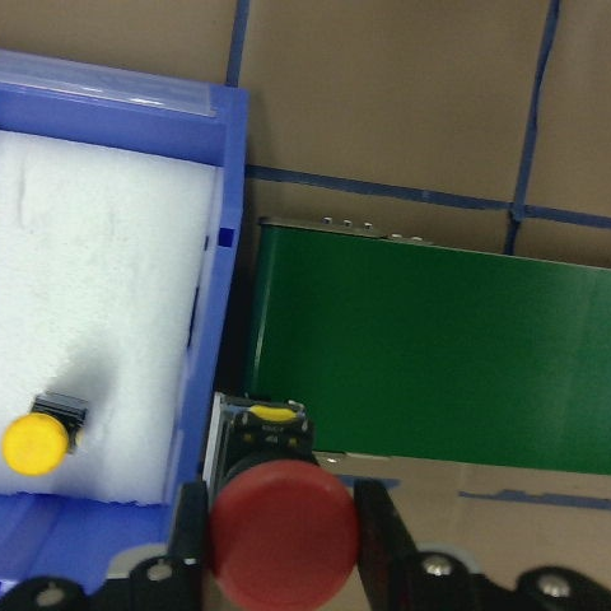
If they were matching objects, which would take up fewer pixels in this wrist-camera shot, the red button at (283, 518) or the yellow button at (36, 439)?

the yellow button

To spot the yellow button at (36, 439) near the beginning of an edge-to-edge sweep of the photo, should the sweep begin at the left or right edge?

left

If a portrait-mode effect kept the foreground crisp and blurred the background, which of the yellow button at (36, 439) or the red button at (283, 518) would end up sharper?

the red button

If the gripper drifted off the yellow button at (36, 439) and ended up over the red button at (283, 518), which way did it drift, left or right?

right

